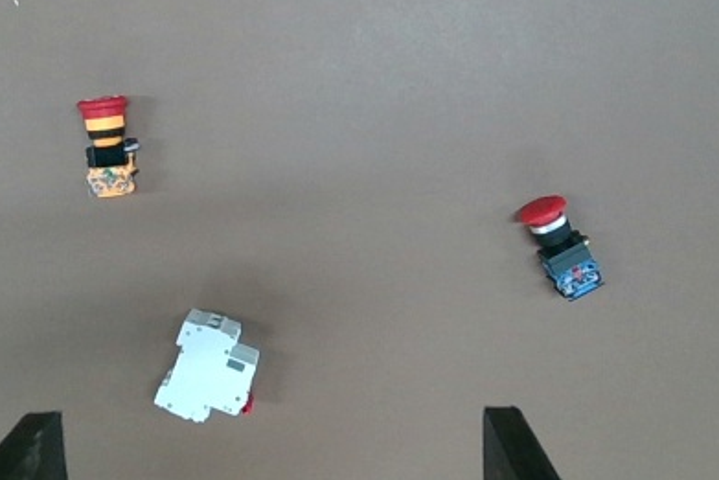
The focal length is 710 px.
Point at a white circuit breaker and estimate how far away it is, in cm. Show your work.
Location: (212, 372)
Edge pixels: (196, 420), (233, 321)
Apparent span = √((233 − 196)² + (420 − 321)²) = 106 px
Real span ≈ 8.4 cm
Depth = focal length × real span ÷ apparent span = 710 × 8.4 ÷ 106 = 56.3 cm
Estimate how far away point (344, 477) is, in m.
0.606
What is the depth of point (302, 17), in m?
0.567
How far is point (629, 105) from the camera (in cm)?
57.2
